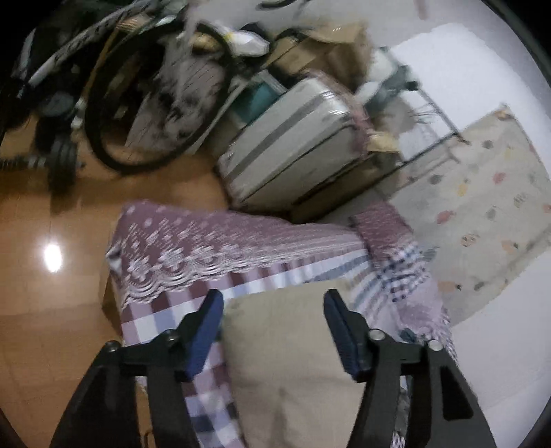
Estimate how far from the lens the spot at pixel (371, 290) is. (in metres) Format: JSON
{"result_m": 0.645}
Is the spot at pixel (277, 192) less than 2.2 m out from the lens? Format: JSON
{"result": true}
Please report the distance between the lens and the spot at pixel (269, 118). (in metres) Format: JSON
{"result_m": 0.834}
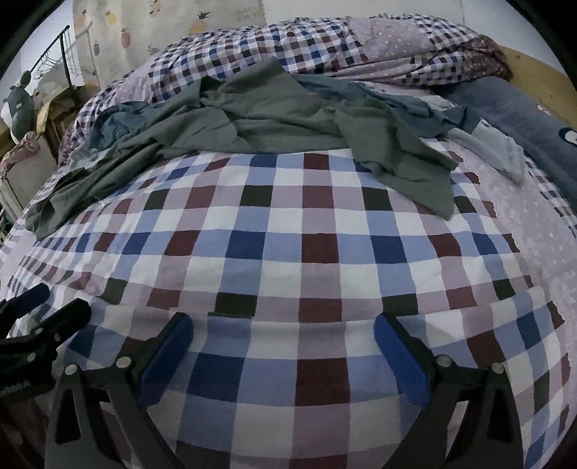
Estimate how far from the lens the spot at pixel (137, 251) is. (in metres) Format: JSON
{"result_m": 0.151}
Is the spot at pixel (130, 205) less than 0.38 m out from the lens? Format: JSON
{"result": true}
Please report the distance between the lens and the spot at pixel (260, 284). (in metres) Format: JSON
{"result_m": 0.130}
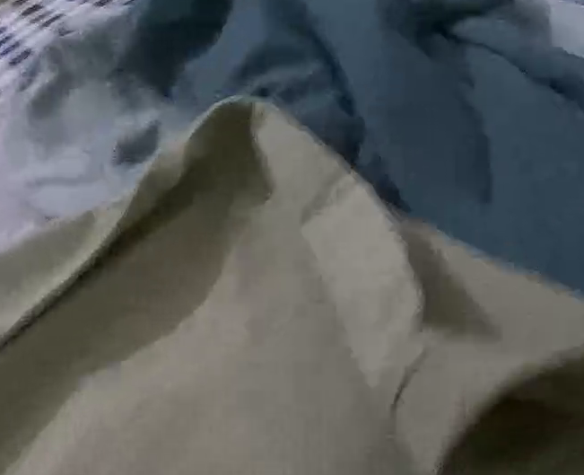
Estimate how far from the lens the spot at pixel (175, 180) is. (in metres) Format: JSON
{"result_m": 0.198}
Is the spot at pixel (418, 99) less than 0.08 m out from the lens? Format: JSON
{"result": false}
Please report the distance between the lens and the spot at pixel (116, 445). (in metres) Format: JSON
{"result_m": 0.141}
